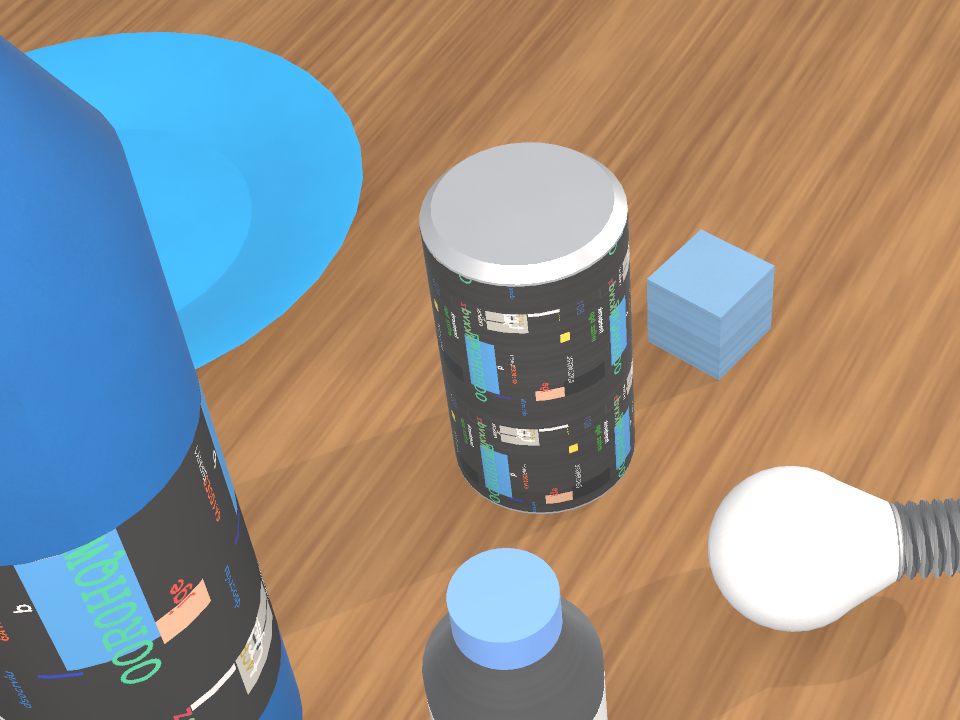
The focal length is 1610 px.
how wide would u say the can at column 533, row 323 is
Options: 0.064 m | 0.114 m
0.064 m
I'd like the real length of the can at column 533, row 323, please.
Options: 0.132 m | 0.253 m
0.132 m
closest to cam between the bulb at column 821, row 546 and the bottle at column 512, row 646?
Options: the bottle | the bulb
the bottle
depth of the block at column 710, row 303
Options: 3.930 m | 1.112 m | 0.591 m | 2.090 m
0.591 m
